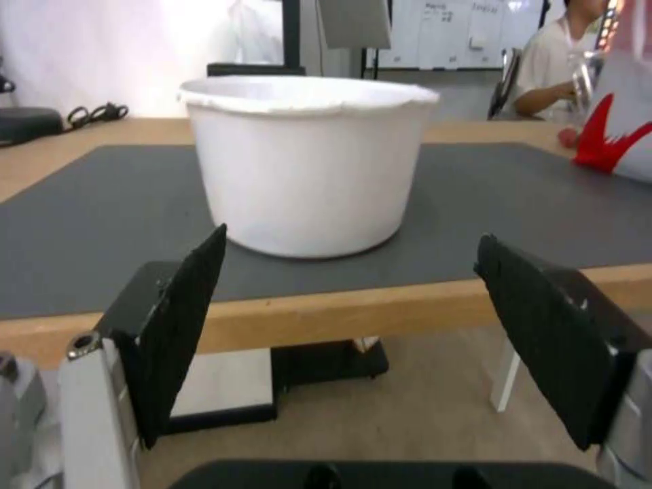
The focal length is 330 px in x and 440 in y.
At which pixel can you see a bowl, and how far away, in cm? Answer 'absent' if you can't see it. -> (x=305, y=163), 24.1 cm
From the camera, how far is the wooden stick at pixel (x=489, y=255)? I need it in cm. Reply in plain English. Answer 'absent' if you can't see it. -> absent
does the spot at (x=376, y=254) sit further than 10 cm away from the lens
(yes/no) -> yes
